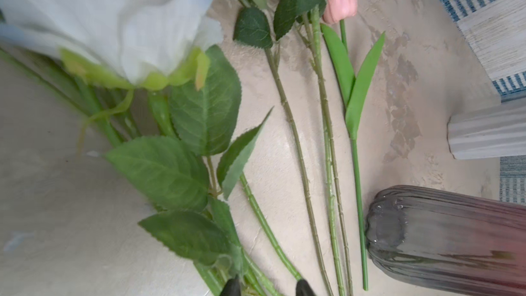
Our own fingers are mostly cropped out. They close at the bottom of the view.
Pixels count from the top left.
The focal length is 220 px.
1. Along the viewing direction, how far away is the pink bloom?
21.2cm
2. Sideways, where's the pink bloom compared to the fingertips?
right 7.0cm
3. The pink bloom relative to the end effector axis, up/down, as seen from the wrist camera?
up 12.6cm
